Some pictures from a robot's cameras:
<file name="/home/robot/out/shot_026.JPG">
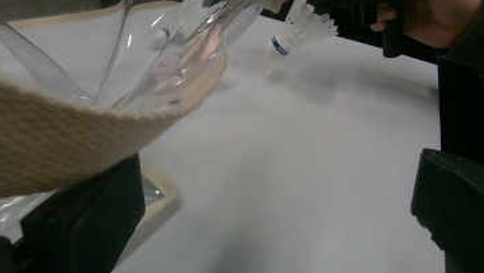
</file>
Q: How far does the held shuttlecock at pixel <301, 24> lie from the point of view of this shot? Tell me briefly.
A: Around 332 millimeters.
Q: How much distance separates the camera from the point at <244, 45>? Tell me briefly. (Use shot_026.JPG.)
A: Its depth is about 436 millimeters.
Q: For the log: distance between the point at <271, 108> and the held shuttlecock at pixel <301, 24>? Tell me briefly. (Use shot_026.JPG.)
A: I get 108 millimeters.
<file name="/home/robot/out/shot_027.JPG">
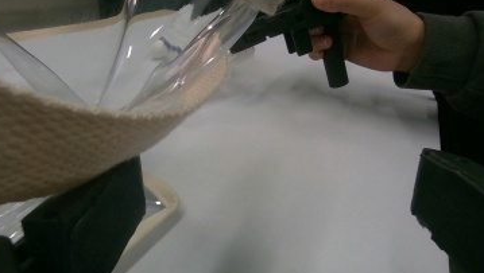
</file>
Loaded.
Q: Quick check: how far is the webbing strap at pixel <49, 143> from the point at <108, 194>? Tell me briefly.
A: Looks like 19 millimeters.
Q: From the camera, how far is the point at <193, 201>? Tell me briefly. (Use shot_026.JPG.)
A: Approximately 191 millimeters.
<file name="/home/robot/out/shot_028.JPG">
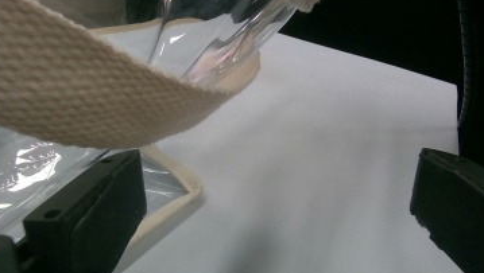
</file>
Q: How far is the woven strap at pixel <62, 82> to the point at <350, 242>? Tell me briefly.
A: approx 184 millimeters
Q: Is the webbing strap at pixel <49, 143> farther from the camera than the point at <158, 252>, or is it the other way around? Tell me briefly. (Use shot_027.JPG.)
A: The point at <158, 252>, it's more distant.
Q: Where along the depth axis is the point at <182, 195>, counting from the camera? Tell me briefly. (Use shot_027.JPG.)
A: Its depth is about 196 millimeters.
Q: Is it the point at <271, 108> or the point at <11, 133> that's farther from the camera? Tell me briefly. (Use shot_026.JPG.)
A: Probably the point at <271, 108>.
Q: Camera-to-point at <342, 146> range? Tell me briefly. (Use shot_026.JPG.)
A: Estimated at 270 millimeters.
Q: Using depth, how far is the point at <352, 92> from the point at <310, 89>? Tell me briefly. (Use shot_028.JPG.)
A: ~65 millimeters
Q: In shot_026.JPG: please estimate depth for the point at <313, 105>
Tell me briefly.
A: I'd estimate 322 millimeters.
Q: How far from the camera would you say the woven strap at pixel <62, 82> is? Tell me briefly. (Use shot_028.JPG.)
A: The woven strap at pixel <62, 82> sits about 54 millimeters away.
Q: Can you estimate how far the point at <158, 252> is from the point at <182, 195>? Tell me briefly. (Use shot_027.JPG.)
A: About 44 millimeters, straight-line.
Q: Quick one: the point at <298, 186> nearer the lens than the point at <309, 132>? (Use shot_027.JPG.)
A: yes
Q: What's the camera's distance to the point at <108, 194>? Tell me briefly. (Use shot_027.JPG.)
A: 64 millimeters.
